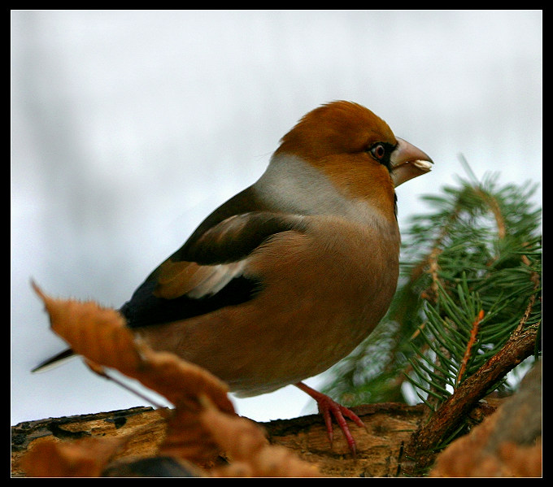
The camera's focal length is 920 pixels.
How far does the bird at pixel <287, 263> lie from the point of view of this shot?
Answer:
33.4 cm
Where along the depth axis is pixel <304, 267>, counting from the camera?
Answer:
33.3 cm
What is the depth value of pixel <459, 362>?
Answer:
29.7 cm
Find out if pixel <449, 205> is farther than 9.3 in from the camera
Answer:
yes
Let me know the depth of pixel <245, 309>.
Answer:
33.0 cm
